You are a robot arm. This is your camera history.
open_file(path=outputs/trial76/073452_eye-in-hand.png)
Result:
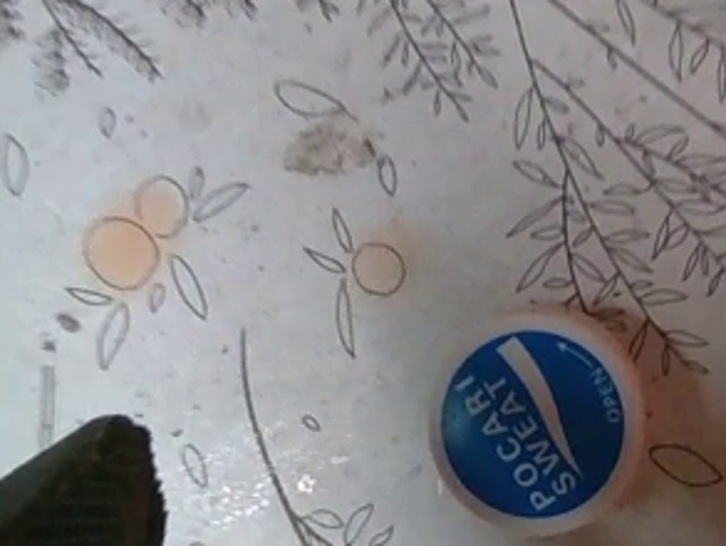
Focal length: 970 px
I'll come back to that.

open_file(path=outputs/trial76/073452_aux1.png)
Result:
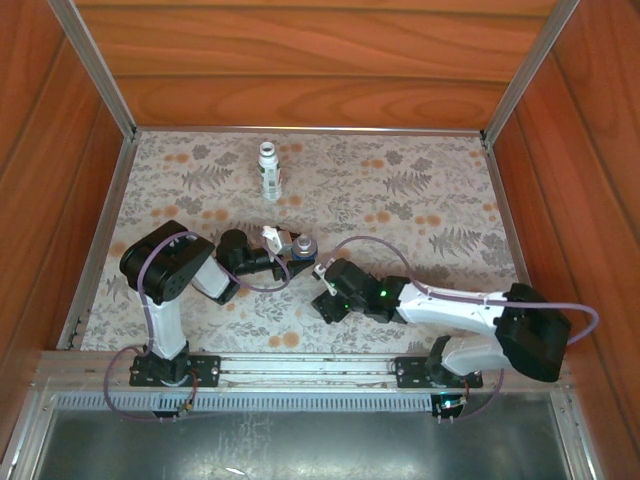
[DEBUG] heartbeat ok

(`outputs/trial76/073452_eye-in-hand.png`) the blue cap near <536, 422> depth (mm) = 128
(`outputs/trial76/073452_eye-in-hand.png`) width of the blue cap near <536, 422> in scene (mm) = 26
